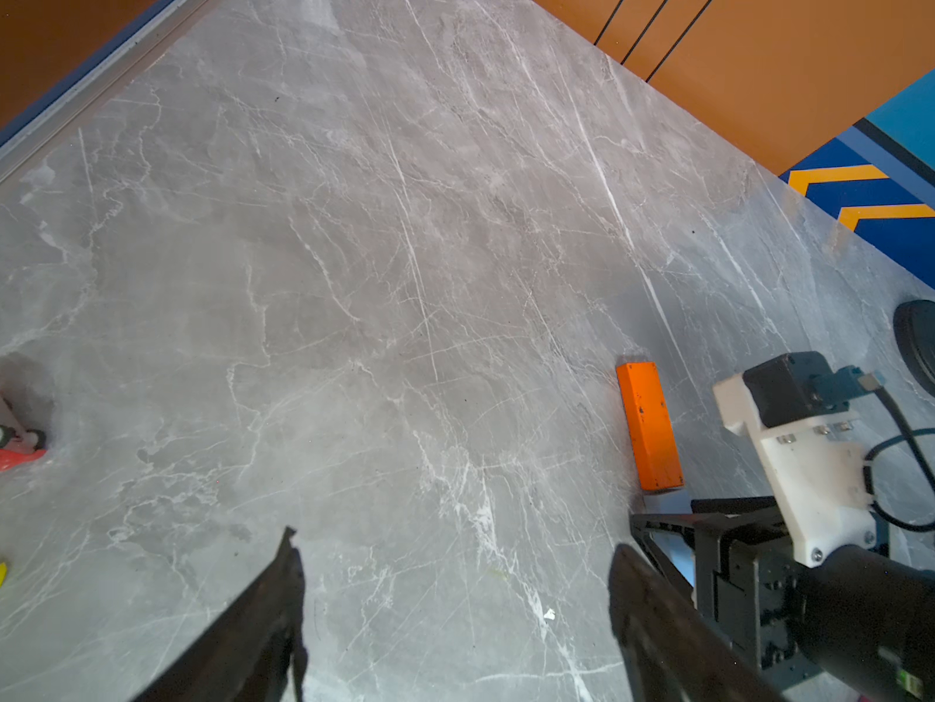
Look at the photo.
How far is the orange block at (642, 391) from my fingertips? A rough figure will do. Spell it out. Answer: Twenty-five centimetres.
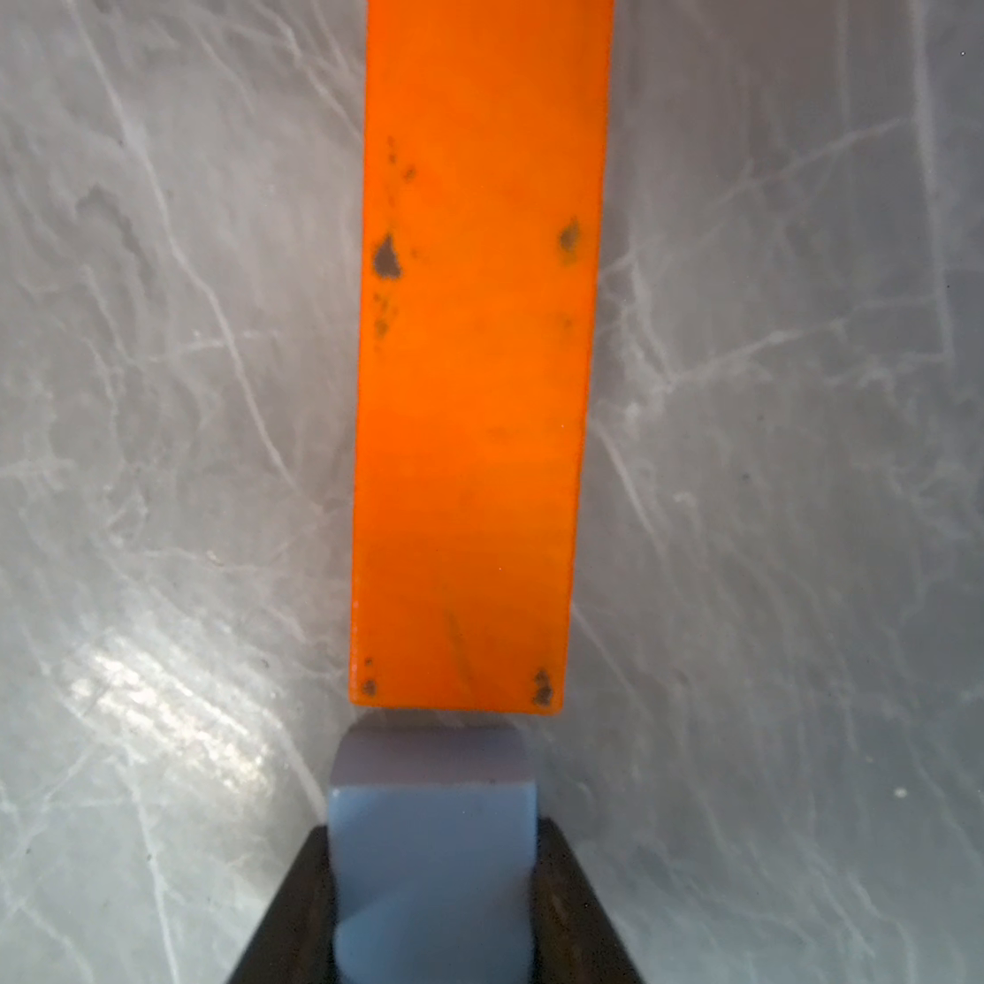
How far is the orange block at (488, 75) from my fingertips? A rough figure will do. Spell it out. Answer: Ten centimetres.
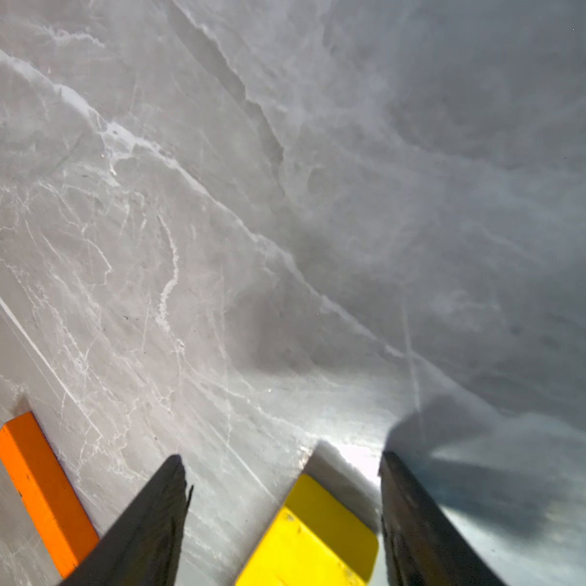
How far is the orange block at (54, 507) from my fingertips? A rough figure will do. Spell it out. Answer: Seventeen centimetres.
